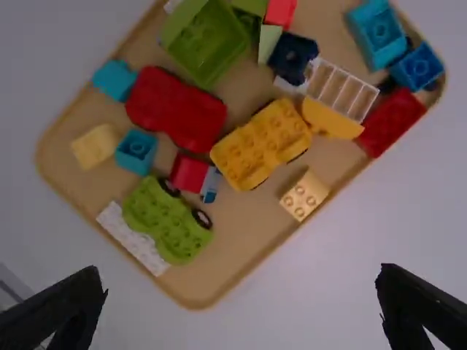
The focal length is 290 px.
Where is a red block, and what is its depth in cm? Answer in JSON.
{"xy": [392, 121], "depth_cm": 27.5}
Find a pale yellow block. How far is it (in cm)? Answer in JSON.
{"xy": [304, 195], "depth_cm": 29.2}
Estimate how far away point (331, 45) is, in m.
0.28
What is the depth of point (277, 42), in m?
0.25
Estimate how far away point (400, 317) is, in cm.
8.2
